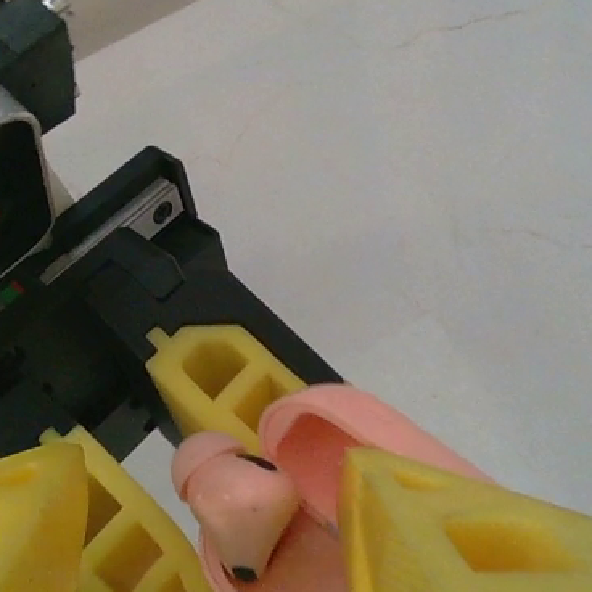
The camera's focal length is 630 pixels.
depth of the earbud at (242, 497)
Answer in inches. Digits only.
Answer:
3.8
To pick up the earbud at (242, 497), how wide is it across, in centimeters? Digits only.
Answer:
1.5
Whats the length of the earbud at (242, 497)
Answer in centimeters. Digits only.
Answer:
2.3
